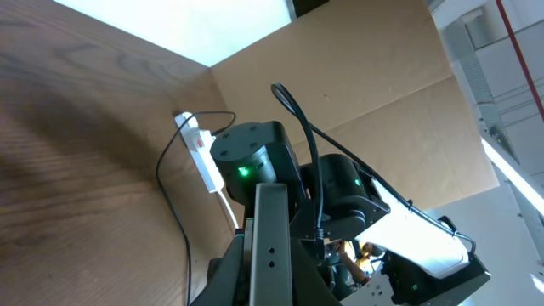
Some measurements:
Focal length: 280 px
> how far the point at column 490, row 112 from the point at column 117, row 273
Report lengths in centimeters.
Close to 358.8 centimeters.
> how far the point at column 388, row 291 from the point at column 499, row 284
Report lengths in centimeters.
Close to 379.1 centimeters.
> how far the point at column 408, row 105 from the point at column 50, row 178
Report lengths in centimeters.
Close to 97.9 centimeters.
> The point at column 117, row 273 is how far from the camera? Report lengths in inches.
Maybe 14.3 inches.
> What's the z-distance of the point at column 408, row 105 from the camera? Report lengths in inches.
37.3 inches from the camera.
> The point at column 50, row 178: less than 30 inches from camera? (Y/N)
Y.
